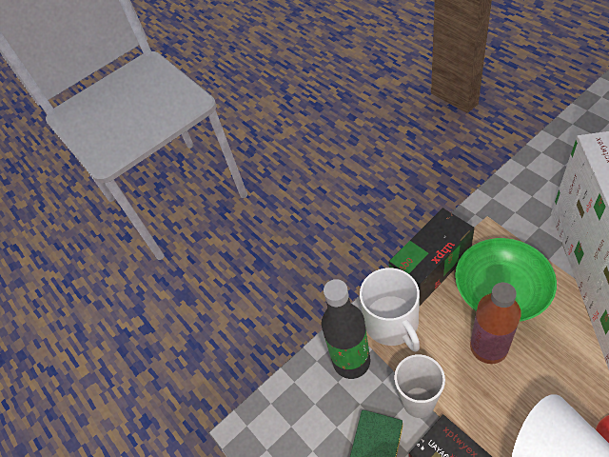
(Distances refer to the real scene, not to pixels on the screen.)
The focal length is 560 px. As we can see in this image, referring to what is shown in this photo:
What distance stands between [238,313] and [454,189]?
2.830 ft

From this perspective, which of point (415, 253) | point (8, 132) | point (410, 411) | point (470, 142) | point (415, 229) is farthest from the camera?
point (8, 132)

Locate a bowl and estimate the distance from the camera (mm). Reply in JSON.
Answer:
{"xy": [510, 268], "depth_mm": 931}

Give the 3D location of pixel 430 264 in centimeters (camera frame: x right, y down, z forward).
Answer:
(19.6, 5.6, 87.7)

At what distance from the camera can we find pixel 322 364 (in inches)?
35.13

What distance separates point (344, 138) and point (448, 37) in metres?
0.522

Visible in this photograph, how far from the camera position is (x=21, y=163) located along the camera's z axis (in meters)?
2.414

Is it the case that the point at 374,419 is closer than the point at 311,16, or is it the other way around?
the point at 374,419

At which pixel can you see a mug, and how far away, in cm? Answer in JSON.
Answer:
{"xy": [391, 302], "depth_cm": 92.9}

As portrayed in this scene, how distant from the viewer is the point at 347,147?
7.144 feet

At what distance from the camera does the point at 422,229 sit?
91.5 centimetres

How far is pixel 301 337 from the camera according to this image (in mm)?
1751

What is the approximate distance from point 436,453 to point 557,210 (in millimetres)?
456

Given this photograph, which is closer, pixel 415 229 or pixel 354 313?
pixel 354 313

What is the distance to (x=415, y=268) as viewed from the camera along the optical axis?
34.53 inches

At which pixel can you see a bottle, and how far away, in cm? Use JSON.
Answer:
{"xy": [344, 332], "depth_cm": 74.9}

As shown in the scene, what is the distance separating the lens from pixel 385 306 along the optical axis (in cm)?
92.7

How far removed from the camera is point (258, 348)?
1751 millimetres

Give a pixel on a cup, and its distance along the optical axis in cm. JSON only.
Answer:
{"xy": [420, 384], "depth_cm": 83.2}

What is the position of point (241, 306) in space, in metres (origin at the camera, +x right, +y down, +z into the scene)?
(-0.207, 0.254, 1.848)

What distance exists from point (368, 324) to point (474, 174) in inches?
50.94
